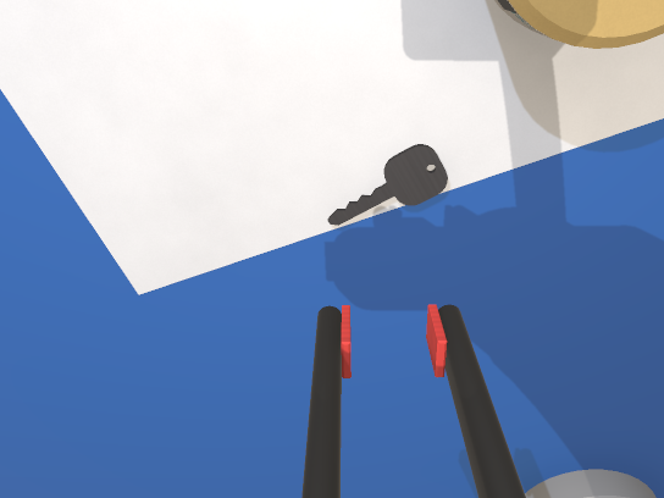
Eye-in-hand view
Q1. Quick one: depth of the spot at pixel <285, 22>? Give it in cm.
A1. 20.3

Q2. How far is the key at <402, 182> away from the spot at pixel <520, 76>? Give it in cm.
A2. 6.4

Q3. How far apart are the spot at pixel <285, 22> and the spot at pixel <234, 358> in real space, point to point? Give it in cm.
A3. 17.3

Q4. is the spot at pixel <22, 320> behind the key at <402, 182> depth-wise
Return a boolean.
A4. true

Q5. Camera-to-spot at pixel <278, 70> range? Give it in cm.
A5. 21.2

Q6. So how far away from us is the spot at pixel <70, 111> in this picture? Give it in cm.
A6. 22.5

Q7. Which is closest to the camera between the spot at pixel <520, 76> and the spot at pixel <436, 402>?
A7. spot at pixel <520, 76>

